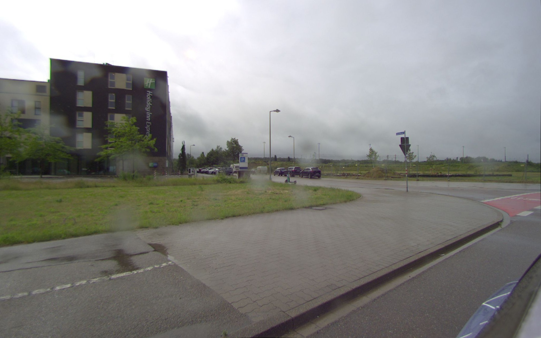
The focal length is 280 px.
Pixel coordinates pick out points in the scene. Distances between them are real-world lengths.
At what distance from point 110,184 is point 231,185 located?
8.54m

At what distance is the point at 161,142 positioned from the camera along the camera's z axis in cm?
4439

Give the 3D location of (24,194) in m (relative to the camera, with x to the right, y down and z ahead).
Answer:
(-11.66, 1.32, 13.45)

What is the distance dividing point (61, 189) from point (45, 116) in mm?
42316

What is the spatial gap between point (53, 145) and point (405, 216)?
39880 mm

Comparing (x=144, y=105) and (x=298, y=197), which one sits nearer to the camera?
(x=298, y=197)

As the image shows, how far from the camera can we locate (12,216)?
7638 millimetres

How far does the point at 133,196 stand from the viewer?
44.2ft

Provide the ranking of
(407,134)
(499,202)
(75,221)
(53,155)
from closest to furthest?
(75,221) < (499,202) < (407,134) < (53,155)

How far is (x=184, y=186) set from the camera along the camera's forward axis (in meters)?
20.4

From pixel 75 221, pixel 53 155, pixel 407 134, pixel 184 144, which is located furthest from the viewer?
pixel 184 144

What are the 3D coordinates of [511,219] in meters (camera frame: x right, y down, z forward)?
(7.19, 1.51, 8.22)

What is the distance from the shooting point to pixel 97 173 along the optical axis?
41557 millimetres

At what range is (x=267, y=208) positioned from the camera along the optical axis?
29.1 ft

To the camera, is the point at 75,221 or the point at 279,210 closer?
the point at 75,221

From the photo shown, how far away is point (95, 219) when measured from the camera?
7372 mm

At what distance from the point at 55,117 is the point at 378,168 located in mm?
47779

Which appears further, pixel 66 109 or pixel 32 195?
pixel 66 109

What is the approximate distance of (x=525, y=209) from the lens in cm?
1046

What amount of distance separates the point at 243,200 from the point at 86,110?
4010 cm

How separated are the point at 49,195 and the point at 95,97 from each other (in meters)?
34.1

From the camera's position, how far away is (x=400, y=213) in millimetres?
8325

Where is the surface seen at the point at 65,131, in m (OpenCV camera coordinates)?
(-29.02, -4.78, 40.34)
